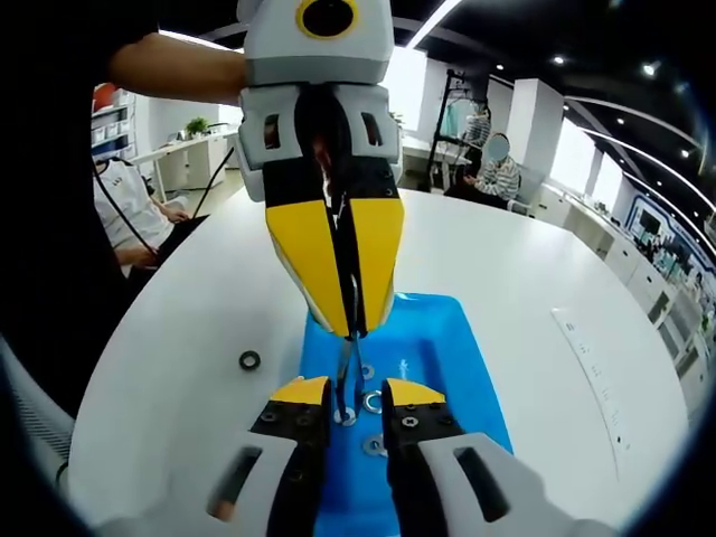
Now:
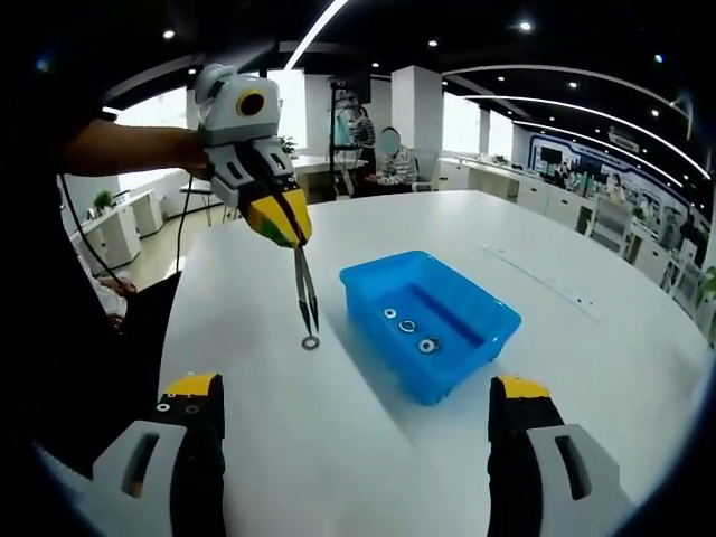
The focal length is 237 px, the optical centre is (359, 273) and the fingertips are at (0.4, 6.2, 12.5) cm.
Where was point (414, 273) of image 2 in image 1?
[434, 327]
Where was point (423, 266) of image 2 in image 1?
[447, 323]
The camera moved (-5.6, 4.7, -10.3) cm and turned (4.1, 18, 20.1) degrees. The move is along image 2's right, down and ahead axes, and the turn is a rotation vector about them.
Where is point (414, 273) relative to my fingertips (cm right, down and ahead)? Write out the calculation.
Same point in image 1: (434, 327)
Lens distortion: small
With the camera's turn undone = (434, 327) rotated by (-4.1, -18, -20.1) degrees = (375, 326)
Disparity in y = 326 − 273 = 53 px
Pixels from centre = 326 − 273 = 53 px
Depth = (focal length × move down − pixels from centre × move ahead) ÷ disparity = (237 × 4.7 − 53 × (-10.3)) ÷ 53 = (1113.9 − (-545.9)) ÷ 53 = 1659.8 ÷ 53 = 31.3 cm
Right of the camera ≈ 7.5 cm
Down from the camera ≈ 0.0 cm
Offset = (right, down, depth) − fingertips = (7.5, 0.0, 31.3) − (0.4, 6.2, 12.5) = (7.1, -6.2, 18.8) cm
Between the fingers? no
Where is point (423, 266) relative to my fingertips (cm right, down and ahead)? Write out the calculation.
Same point in image 1: (447, 323)
Lens distortion: small
With the camera's turn undone = (447, 323) rotated by (-4.1, -18, -20.1) degrees = (385, 317)
Disparity in y = 317 − 266 = 51 px
Pixels from centre = 317 − 273 = 44 px
Depth = (focal length × move down − pixels from centre × move ahead) ÷ disparity = (237 × 4.7 − 44 × (-10.3)) ÷ 51 = (1113.9 − (-453.2)) ÷ 51 = 1567.1 ÷ 51 = 30.7 cm
Right of the camera ≈ 8.5 cm
Down from the camera ≈ -0.9 cm
Offset = (right, down, depth) − fingertips = (8.5, -0.9, 30.7) − (0.4, 6.2, 12.5) = (8.1, -7.1, 18.2) cm
Between the fingers? no
